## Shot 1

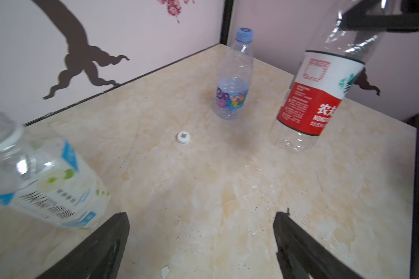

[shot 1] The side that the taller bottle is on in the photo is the right.
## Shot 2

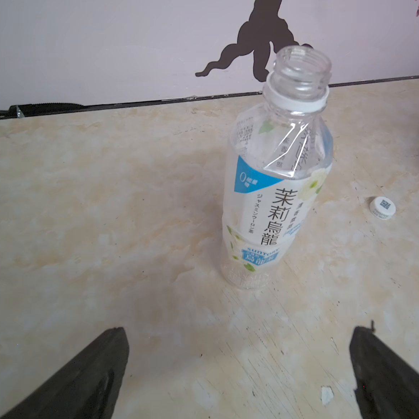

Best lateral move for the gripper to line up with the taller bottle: right.
